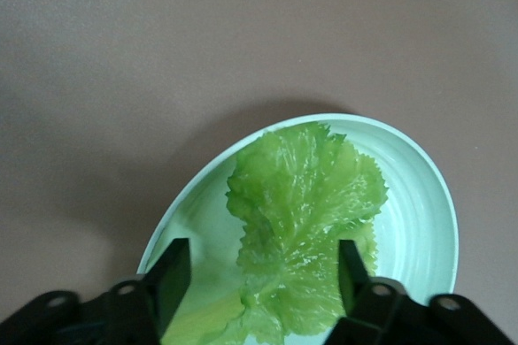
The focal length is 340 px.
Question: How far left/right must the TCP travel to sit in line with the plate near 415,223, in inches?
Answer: 3.8 to the right

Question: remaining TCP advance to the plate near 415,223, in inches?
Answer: 2.4

